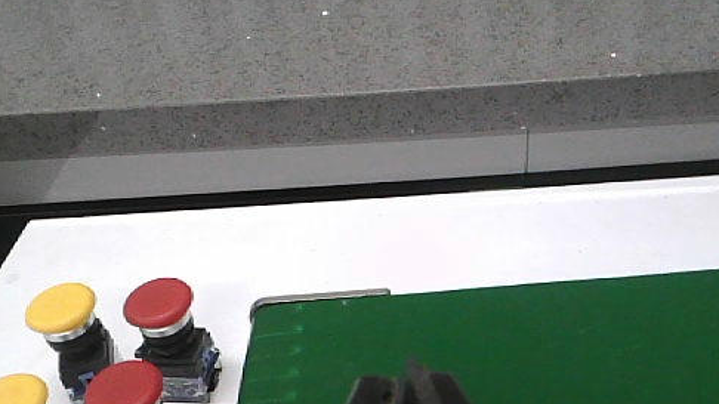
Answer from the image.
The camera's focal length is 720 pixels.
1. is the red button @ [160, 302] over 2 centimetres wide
yep
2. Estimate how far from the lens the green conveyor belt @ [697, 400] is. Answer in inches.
13.3 inches
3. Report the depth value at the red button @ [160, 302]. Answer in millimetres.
407 millimetres
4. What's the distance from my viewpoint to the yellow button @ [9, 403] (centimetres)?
35.7 centimetres
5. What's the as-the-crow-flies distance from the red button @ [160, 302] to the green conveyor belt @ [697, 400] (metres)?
0.283 metres
